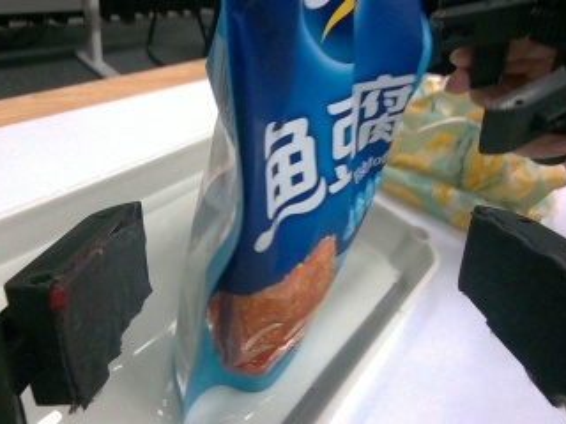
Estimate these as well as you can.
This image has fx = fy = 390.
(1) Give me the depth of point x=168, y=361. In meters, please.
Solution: 0.214 meters.
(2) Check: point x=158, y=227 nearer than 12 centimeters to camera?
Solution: No.
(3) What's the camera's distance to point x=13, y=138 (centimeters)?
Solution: 32.1 centimeters.
